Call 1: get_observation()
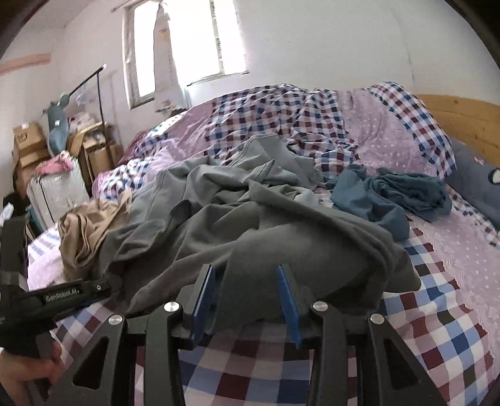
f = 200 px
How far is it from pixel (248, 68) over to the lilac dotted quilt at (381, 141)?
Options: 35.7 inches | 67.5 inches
35.7 inches
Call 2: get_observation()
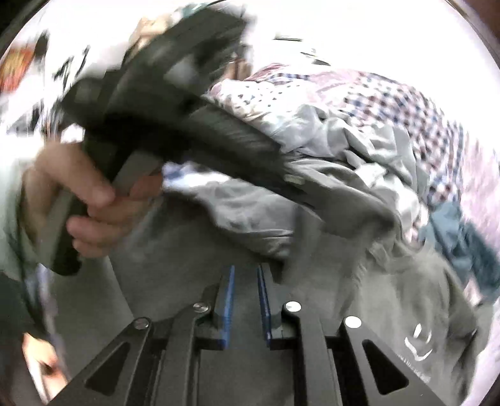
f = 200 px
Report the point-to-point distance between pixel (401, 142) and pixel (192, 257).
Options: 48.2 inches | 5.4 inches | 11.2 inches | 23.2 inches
23.2 inches
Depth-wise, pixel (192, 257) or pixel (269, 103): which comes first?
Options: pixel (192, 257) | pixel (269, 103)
pixel (192, 257)
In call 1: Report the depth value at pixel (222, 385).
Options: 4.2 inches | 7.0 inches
4.2 inches
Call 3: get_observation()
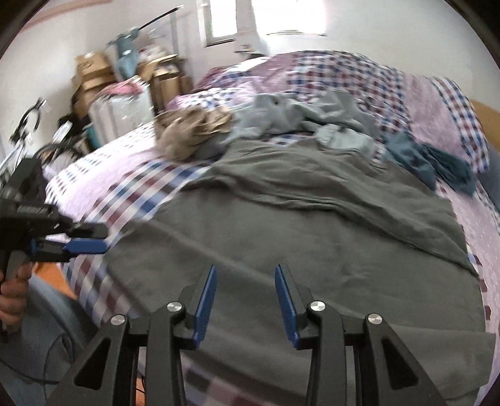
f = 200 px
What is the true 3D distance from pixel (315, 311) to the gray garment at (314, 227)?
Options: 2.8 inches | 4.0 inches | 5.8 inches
5.8 inches
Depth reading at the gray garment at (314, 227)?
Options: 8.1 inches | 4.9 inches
8.1 inches
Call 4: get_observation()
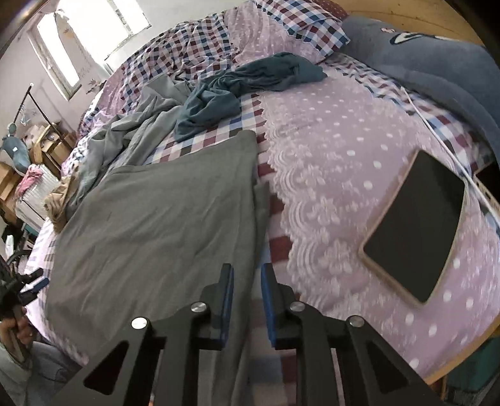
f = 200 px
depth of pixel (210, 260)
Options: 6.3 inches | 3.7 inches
6.3 inches
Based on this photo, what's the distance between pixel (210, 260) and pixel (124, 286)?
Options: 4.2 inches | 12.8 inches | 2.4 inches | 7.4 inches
4.2 inches
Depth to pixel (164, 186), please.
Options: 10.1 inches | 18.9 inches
10.1 inches
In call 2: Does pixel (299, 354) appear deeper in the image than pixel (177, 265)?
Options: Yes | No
No
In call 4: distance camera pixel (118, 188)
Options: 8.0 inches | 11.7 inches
11.7 inches
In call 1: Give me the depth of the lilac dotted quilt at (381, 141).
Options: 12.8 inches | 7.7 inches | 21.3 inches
21.3 inches
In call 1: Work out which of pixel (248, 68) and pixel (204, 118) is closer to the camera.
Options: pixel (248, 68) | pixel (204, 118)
pixel (204, 118)
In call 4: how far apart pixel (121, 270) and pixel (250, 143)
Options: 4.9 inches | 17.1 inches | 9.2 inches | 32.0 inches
9.2 inches
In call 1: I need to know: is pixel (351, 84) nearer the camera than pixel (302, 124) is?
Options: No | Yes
No
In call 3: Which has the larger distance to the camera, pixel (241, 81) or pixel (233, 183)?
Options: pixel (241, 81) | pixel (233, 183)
pixel (241, 81)
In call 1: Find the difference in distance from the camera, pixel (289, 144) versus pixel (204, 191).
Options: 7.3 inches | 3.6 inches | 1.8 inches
7.3 inches
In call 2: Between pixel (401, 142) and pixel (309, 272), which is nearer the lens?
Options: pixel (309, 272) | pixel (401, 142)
pixel (309, 272)
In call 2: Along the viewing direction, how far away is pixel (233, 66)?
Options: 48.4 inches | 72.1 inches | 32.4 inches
48.4 inches
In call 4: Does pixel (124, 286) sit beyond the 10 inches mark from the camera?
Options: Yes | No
No
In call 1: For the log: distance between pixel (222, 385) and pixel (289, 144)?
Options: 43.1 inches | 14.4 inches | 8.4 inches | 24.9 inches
24.9 inches
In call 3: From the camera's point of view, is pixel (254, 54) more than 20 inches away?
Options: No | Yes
Yes
